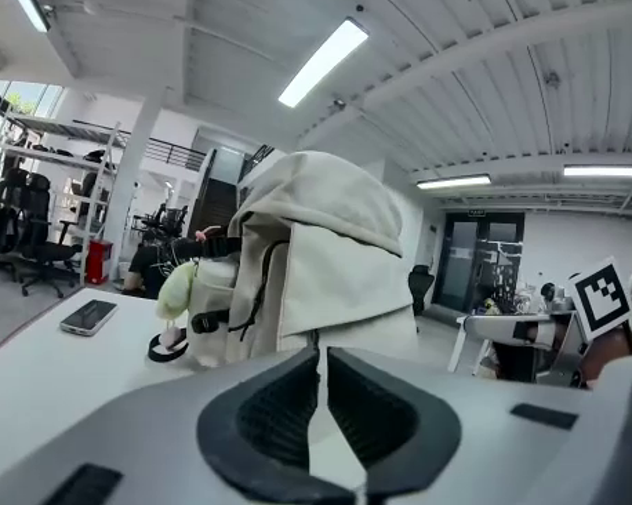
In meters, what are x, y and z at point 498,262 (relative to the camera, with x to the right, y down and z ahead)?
(1.416, 0.086, 1.303)

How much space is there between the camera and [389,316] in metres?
0.295

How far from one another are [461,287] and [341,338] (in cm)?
518.4

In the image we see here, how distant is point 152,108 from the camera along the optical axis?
6.948 feet

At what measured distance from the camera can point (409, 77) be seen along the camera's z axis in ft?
4.897

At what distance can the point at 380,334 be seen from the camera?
0.878 feet

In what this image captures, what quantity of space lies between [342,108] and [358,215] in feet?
7.144

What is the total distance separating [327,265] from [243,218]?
0.145 m

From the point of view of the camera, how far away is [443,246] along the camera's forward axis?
15.317 feet

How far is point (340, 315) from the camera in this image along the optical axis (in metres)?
0.232

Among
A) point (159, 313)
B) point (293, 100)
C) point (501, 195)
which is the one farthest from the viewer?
point (501, 195)

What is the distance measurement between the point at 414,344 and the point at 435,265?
5.044m

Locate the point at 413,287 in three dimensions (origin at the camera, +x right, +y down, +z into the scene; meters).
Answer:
(1.650, 0.603, 3.315)

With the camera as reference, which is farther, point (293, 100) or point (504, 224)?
point (504, 224)

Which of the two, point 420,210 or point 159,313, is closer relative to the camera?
point 159,313

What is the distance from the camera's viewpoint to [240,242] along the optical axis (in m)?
0.300

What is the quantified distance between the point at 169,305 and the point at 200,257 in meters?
0.084

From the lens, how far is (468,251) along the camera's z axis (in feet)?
13.669

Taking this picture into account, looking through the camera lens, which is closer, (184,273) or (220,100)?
(184,273)

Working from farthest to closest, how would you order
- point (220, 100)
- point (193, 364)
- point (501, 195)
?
point (501, 195) → point (220, 100) → point (193, 364)

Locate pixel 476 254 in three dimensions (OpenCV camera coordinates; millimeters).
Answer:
(3644, 60, 4023)

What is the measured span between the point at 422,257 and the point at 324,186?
457.8 centimetres

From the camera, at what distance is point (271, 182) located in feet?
0.888
